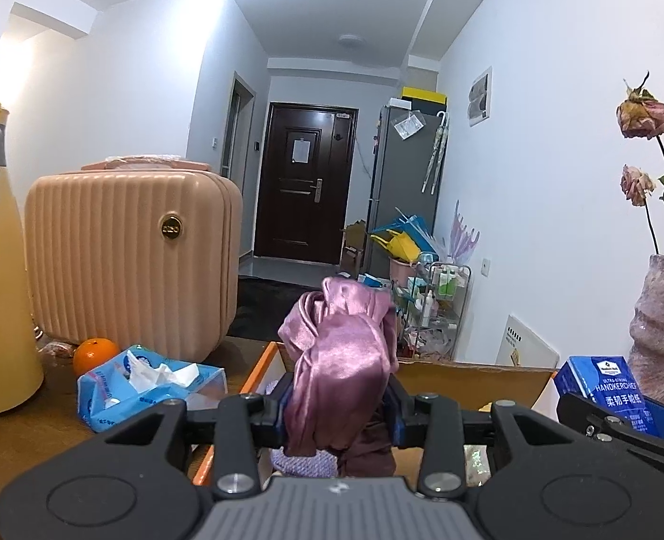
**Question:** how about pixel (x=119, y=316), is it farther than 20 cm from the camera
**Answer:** yep

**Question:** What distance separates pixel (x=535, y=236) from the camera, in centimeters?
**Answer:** 122.3

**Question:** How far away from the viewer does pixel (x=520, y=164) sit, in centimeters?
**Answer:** 137.4

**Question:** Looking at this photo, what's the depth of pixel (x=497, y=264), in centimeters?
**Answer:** 155.5

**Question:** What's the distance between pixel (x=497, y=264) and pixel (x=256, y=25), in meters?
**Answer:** 3.281

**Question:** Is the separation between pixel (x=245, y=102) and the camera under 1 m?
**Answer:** nope

